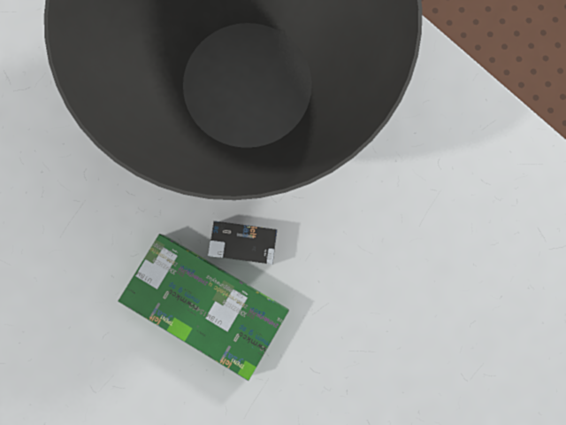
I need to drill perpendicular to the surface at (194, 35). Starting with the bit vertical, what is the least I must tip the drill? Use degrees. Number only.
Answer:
55
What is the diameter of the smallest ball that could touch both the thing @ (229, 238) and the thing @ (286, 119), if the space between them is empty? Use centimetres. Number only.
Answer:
4.9
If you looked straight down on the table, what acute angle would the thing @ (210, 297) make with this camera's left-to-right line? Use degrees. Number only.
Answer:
30
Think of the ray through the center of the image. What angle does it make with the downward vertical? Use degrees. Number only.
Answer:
6
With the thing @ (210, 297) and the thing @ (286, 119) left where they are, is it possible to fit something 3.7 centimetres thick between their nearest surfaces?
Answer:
Yes
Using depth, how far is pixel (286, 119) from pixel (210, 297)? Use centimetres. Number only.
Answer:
17.7
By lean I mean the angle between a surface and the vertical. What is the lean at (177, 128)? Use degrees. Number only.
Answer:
33
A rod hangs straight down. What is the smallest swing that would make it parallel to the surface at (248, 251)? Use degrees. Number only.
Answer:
90
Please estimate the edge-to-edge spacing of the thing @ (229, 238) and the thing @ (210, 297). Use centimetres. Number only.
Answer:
0.5
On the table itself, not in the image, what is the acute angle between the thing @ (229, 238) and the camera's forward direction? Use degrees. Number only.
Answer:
82
